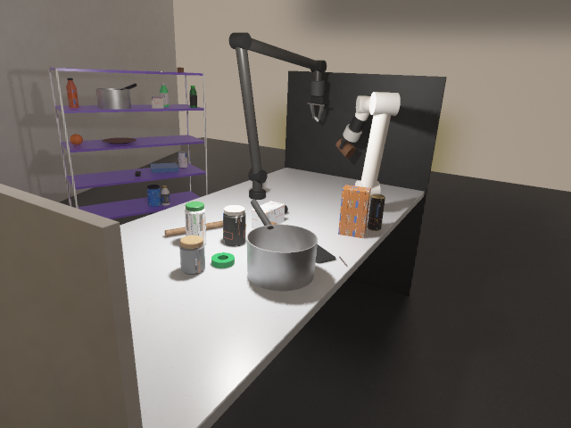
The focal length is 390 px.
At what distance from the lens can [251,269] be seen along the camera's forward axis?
42.26 inches

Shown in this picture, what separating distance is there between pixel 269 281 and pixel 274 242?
0.19 meters

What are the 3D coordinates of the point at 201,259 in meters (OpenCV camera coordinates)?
(-0.239, 0.130, 1.105)

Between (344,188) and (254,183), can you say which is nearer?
(344,188)

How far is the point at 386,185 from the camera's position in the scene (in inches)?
82.88

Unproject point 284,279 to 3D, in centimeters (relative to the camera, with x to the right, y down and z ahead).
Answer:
(-0.4, 17.4, 103.4)

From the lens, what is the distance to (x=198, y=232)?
126.3 centimetres

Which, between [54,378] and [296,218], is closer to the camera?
[54,378]

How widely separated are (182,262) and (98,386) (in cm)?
61.4

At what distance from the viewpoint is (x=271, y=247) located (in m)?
1.21

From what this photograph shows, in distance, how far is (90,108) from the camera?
7.925 ft

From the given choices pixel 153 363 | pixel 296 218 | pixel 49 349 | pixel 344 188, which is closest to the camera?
pixel 49 349

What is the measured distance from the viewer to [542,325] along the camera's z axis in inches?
79.76

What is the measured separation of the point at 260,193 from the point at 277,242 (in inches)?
23.79

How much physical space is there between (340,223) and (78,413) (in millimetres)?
1028

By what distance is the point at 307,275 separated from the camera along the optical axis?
3.498ft

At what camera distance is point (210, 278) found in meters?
1.09
